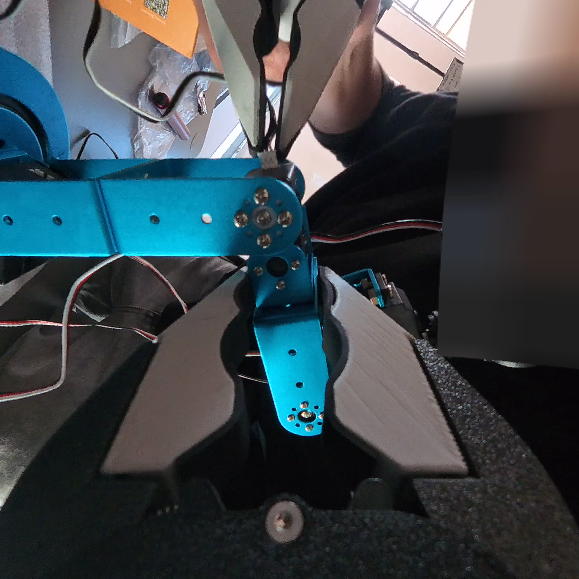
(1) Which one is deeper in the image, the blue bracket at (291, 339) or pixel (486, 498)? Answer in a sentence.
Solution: That's the blue bracket at (291, 339).
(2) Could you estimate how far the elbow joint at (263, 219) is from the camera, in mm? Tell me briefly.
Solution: 110 mm from the camera.
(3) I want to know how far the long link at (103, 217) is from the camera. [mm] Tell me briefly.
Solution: Around 114 mm.
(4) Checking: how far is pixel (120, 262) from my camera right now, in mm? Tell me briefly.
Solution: 546 mm, roughly.
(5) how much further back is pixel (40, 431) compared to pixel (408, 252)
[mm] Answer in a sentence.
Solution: It's 147 mm deeper.
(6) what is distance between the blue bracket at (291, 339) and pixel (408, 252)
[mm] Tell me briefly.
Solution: Somewhere around 115 mm.
